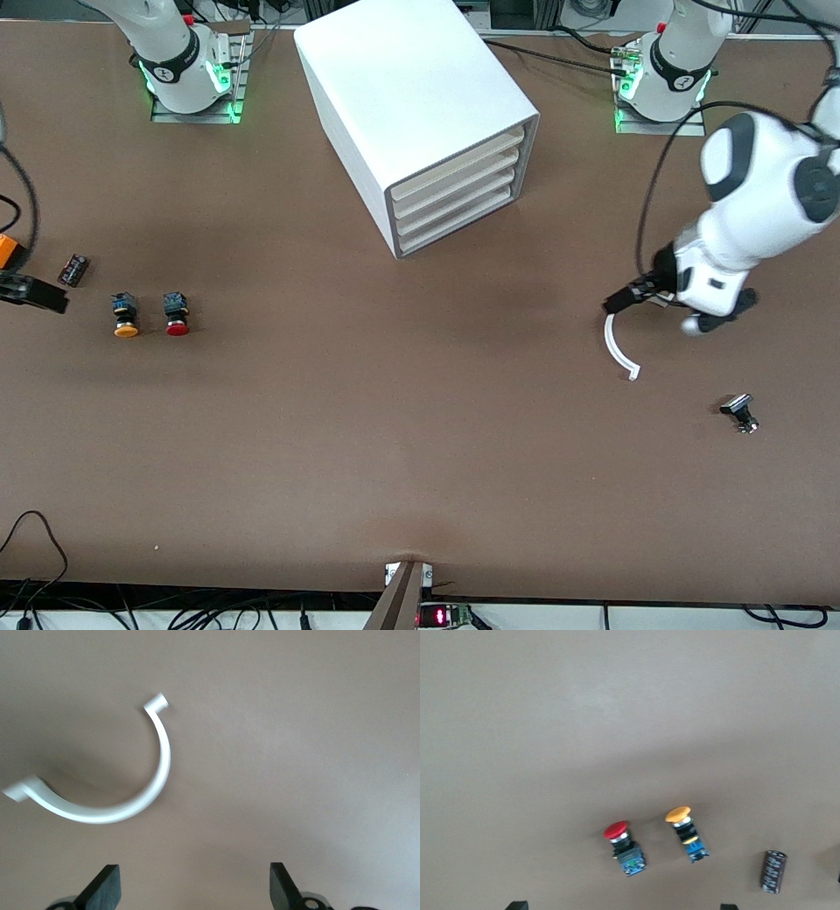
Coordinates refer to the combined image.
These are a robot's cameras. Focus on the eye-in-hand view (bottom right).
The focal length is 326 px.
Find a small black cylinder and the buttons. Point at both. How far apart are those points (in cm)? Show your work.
Small black cylinder: pixel (776, 871), depth ≈ 49.5 cm
Buttons: pixel (631, 859), depth ≈ 48.6 cm
Gap in the image plane ≈ 22.0 cm
Depth gap = 49.5 − 48.6 = 0.9 cm
Total distance = √(gap in the image plane² + depth gap²) = √(22.0² + 0.9²) = 22.0 cm
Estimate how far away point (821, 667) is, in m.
0.457
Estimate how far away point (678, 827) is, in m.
0.477
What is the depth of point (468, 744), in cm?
46.9
